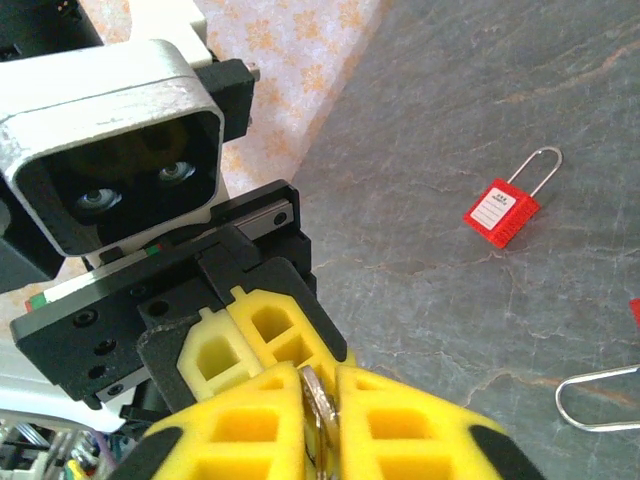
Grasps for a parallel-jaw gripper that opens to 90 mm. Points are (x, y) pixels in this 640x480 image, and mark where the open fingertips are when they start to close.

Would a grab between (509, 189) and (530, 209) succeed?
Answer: No

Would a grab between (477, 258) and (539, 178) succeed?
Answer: Yes

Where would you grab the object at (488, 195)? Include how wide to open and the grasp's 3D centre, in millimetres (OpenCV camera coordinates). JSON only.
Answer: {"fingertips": [[475, 246], [531, 183]], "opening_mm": 66, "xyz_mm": [147, -17, 320]}

